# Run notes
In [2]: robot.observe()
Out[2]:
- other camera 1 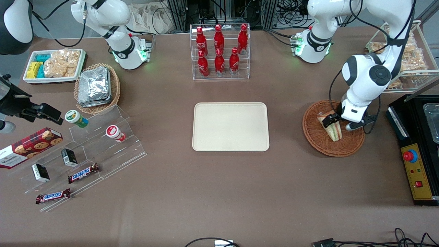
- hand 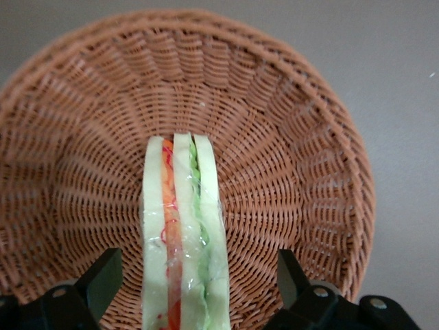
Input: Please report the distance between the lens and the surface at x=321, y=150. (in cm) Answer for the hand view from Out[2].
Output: 20.1 cm
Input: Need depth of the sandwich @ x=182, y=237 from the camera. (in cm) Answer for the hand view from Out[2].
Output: 15.5 cm
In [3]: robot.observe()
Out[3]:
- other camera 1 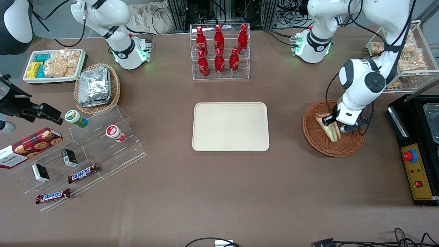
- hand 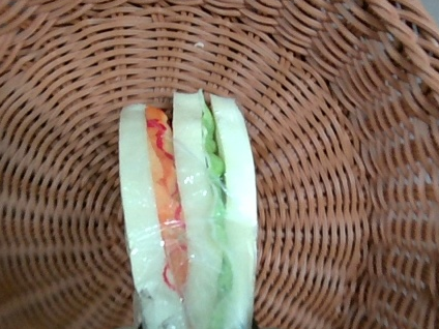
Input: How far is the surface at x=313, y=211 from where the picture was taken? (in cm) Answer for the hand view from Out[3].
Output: 20.4 cm
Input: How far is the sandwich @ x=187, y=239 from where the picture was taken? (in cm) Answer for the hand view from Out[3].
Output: 13.8 cm
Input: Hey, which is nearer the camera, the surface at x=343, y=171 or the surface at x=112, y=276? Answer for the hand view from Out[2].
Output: the surface at x=112, y=276
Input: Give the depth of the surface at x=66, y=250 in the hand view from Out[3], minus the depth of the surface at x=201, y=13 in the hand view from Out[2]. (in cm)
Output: 3.3 cm
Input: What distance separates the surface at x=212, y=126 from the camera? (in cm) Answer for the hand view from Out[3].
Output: 16.2 cm
